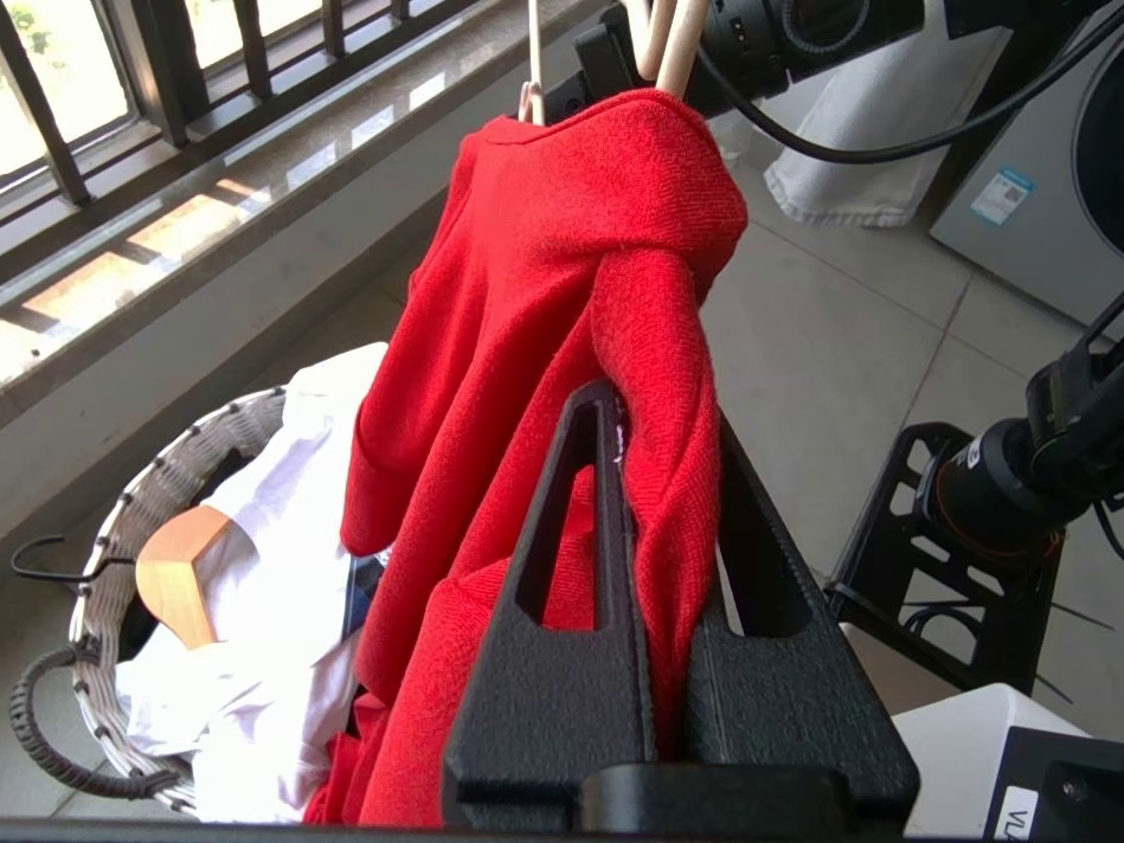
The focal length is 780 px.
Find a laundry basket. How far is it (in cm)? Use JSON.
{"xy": [241, 428], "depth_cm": 74.0}
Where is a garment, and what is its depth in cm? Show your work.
Pixel: (235, 702)
Opposite edges: (196, 789), (358, 349)
Apparent size = sqrt((358 - 196)**2 + (789 - 349)**2) = 469 px
Physical size ~ 39.1 cm
Distance from the camera = focal length * physical size / apparent size = 780 * 39.1 / 469 = 65.0 cm
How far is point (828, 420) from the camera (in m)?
1.293
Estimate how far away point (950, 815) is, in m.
0.297
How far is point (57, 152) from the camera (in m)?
0.771
